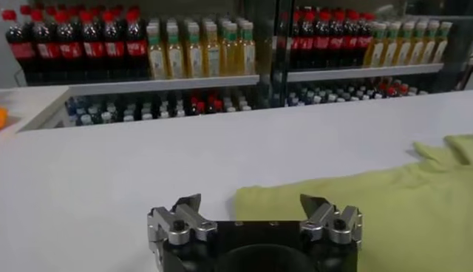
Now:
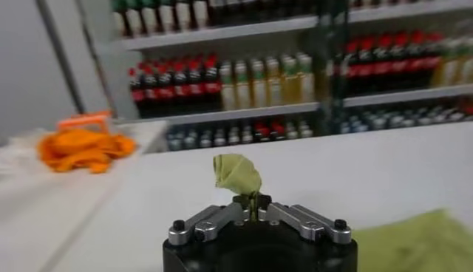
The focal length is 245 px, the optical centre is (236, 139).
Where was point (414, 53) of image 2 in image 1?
[351, 31]
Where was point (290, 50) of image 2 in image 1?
[229, 15]
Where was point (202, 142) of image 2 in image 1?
[125, 118]
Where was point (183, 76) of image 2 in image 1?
[94, 31]
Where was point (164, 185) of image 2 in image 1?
[55, 178]
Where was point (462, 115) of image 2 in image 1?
[381, 96]
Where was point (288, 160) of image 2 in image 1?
[240, 137]
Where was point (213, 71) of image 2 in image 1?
[137, 28]
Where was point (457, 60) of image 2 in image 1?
[383, 42]
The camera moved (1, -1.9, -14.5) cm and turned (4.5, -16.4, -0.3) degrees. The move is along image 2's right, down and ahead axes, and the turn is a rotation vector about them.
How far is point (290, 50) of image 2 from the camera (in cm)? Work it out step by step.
In image 1: (229, 15)
Lens distortion: small
Without the rotation = (229, 15) rotated by (-4.5, 16.4, 0.3) degrees = (300, 35)
Shift in y = 35 - 50 = -15 px
Pixels from centre = 35 - 139 = -104 px
Depth = (focal length × move down - pixels from centre × move ahead) / shift = (245 × (-1.9) - (-104) × (-14.5)) / (-15) = (-465.5 - 1508) / (-15) = -1973.5 / (-15) = 131.6 cm
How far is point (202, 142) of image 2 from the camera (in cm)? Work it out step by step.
In image 1: (125, 118)
Lens distortion: small
Without the rotation = (125, 118) rotated by (-4.5, 16.4, 0.3) degrees = (202, 138)
Shift in y = 138 - 142 = -4 px, too small to triangulate
Depth by eye ≈ 124.3 cm
